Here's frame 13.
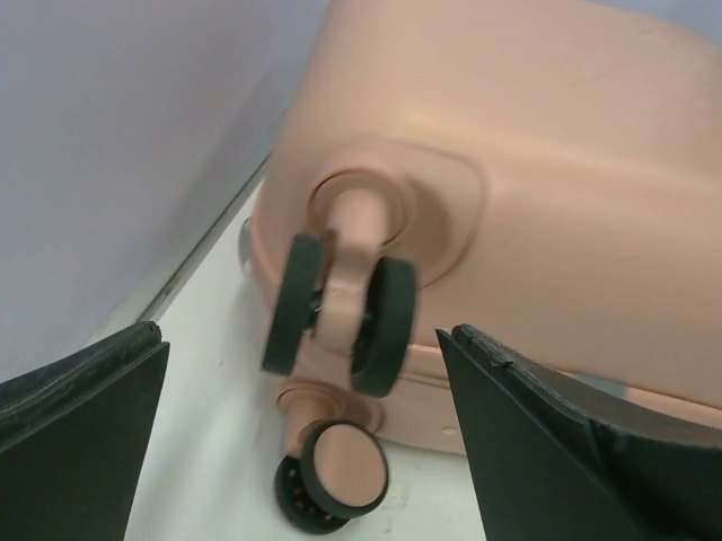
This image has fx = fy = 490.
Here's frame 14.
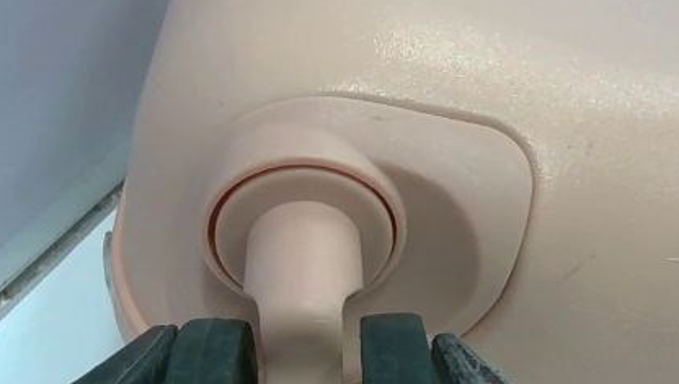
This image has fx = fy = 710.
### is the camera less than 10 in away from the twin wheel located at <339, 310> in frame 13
yes

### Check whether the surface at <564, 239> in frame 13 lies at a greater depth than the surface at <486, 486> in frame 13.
yes

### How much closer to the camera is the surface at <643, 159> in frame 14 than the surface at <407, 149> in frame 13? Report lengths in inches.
1.7 in

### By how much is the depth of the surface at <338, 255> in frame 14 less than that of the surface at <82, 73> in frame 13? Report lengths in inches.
3.7 in

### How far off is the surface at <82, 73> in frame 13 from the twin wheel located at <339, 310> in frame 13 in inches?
7.3 in

